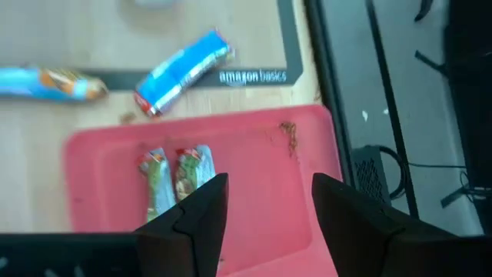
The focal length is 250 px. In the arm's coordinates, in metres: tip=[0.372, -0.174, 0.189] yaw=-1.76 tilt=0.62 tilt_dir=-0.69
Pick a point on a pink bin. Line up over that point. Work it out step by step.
Pink bin: pixel (254, 146)
Going straight down, the gripper lands at: (202, 184)
Offset right in the image ≈ 0.062 m
Offset up in the image ≈ 0.047 m
Image right, in the arm's axes = (cos(yaw), sin(yaw)) = (cos(-1.76), sin(-1.76)) = (-0.188, -0.982)
Image up, in the arm's axes = (-sin(yaw), cos(yaw)) = (0.982, -0.188)
Move = offset right × image right + offset up × image up = 0.062 × (-0.188, -0.982) + 0.047 × (0.982, -0.188) = (0.034, -0.070) m
Target = tip + move = (0.372, -0.174) + (0.034, -0.070) = (0.406, -0.244) m
Length of the move = √(0.034² + (-0.070)²) = 0.078 m
Lined up before the move (within 0.02 m)? 0.078 ≥ 0.02, so no
